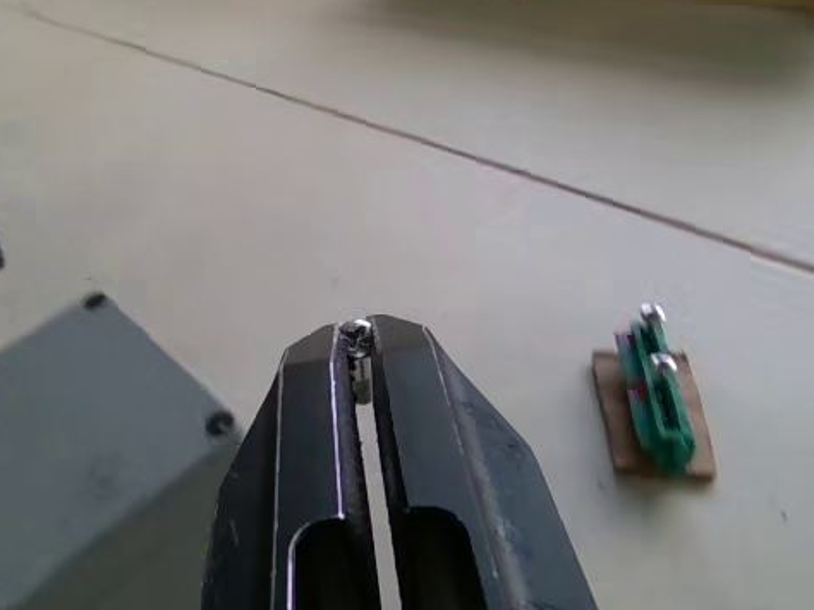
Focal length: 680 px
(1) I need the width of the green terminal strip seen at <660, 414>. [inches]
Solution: 0.5 inches
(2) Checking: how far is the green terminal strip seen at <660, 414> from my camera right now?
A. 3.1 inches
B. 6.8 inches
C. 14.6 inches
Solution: B
